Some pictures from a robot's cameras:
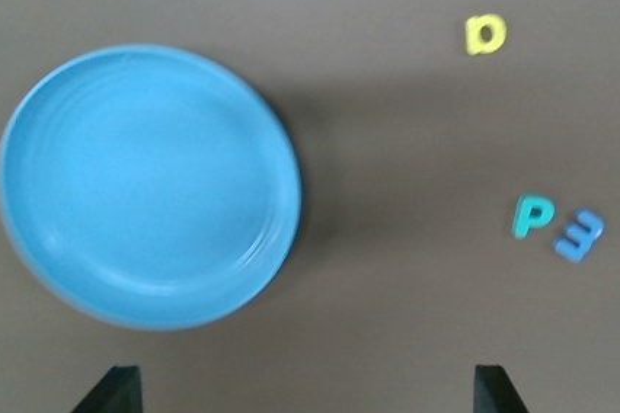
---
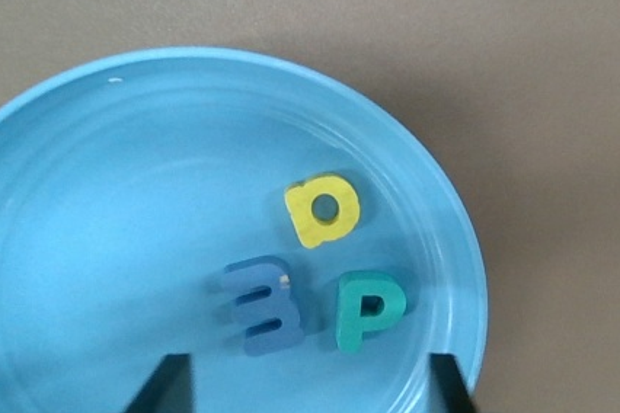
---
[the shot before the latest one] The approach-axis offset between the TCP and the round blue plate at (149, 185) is 0.23 metres.
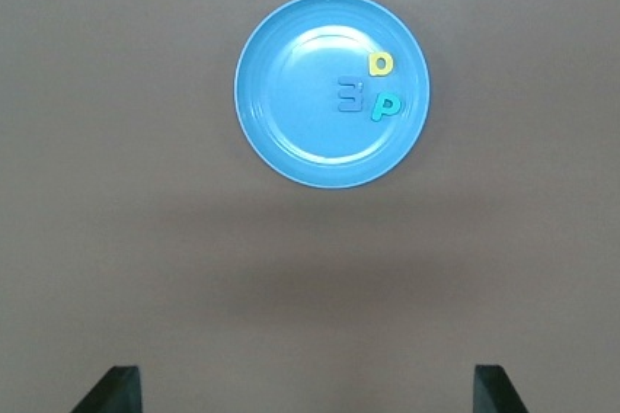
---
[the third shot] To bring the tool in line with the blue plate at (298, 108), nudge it left.
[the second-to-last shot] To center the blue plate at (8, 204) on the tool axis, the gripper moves 0.10 metres to the left and 0.05 metres up.
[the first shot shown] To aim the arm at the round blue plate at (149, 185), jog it 0.13 metres to the left and 0.03 metres up.
